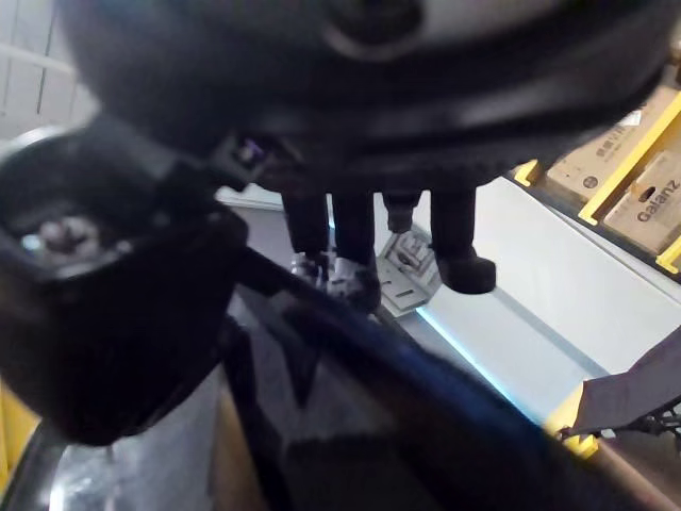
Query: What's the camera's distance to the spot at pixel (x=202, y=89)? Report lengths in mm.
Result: 47 millimeters
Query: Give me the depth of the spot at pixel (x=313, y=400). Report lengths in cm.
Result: 6.4 centimeters
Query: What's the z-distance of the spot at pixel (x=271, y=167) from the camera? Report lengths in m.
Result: 0.062 meters
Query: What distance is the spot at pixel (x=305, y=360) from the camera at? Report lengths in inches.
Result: 2.7 inches
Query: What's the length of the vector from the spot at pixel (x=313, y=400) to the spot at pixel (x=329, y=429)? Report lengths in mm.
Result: 6 millimeters
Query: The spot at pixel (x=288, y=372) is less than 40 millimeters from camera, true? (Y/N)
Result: N
